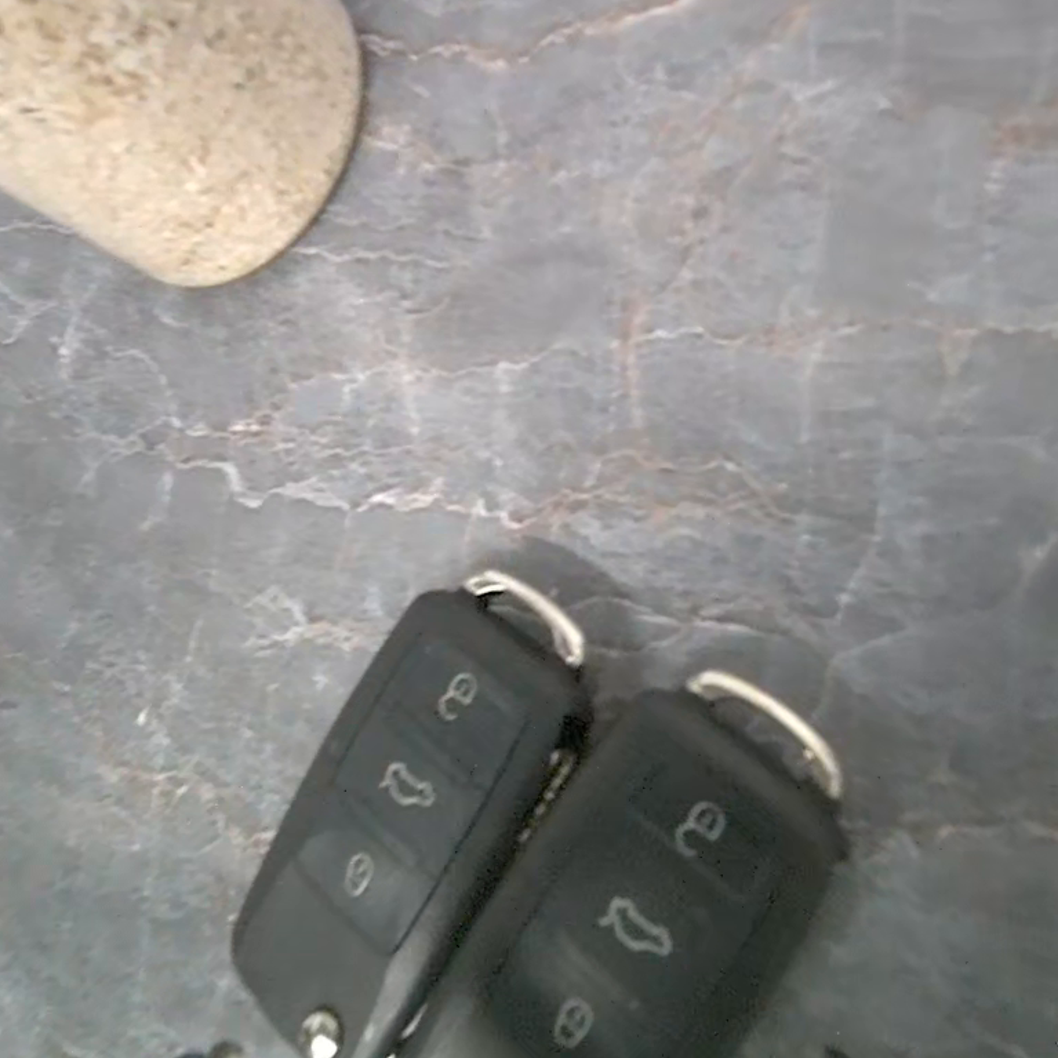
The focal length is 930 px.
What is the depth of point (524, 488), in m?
0.147
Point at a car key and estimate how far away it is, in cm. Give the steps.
Position in the image: (450, 742)
Edge pixels: (314, 762), (497, 874)
Span in pixels = sqrt((497 - 314)^2 + (874 - 762)^2) = 215 px
True span: about 3.1 cm
Depth = focal length * true span / span in pixels = 930 * 3.1 / 215 = 13.4 cm
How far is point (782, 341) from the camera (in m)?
0.133
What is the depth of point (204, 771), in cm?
16.4
